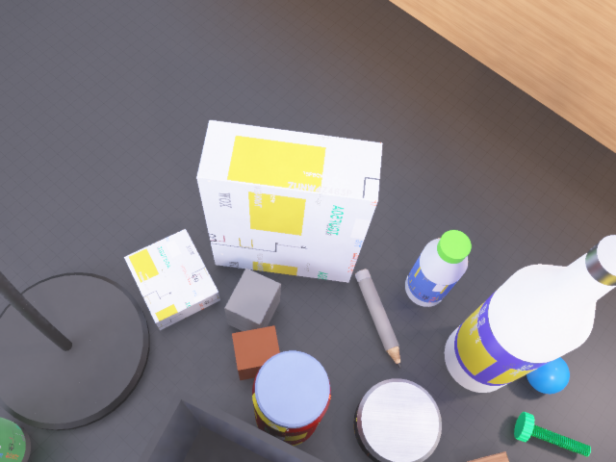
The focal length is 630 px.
Comparing how far the marker at (378, 315) and the jar at (291, 396) are from the camera, the farther is the marker.
Looking through the camera, the block at (252, 301) is about 24.9 inches away.
In the real scene, the spot at pixel (28, 352) and the marker at (378, 315) are separated by 14.4 inches, point to point.
Judging by eye, the can at (397, 423) is 24.3 inches from the camera.
Looking through the camera, the spot at pixel (244, 309) is about 24.8 inches away.
In camera coordinates, the spot at pixel (198, 338) has a depth of 26.6 inches.
The 3D distance between the jar at (291, 396) and the can at (397, 423) comes to 6.3 inches.
